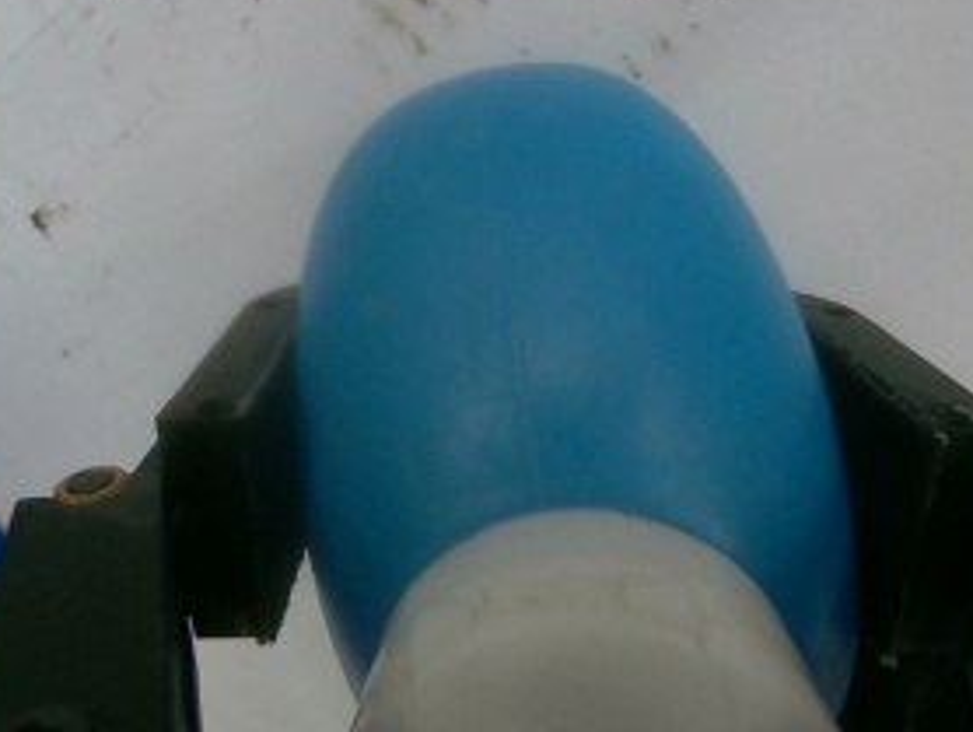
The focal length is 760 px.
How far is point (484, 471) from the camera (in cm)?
6.9
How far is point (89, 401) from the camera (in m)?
0.248
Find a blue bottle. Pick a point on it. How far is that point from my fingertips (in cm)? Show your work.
Where the fingertips would meet: at (534, 362), depth ≈ 11.4 cm
Blue bottle: at (568, 432), depth ≈ 6.9 cm
Ahead = object depth - fingertip depth = 6.9 - 11.4 = -4.5 cm
Right of the fingertips ≈ -0.1 cm
Down from the fingertips ≈ 0.3 cm
Distance = sqrt(ahead^2 + right^2 + down^2) = sqrt((-4.5)^2 + (-0.1)^2 + 0.3^2) = 4.5 cm
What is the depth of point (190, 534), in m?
0.075
